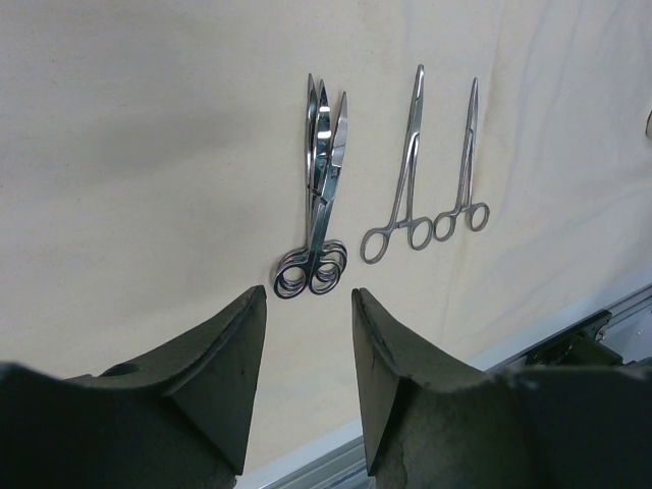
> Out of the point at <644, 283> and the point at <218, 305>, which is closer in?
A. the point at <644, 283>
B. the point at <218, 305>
B. the point at <218, 305>
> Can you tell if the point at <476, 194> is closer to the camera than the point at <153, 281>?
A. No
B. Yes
A. No
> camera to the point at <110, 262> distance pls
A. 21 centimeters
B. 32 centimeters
A. 21 centimeters
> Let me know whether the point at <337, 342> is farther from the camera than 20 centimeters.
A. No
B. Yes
B. Yes
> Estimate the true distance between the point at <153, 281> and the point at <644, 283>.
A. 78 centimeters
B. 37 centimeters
A. 78 centimeters
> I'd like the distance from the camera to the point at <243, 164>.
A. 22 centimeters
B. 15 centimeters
A. 22 centimeters
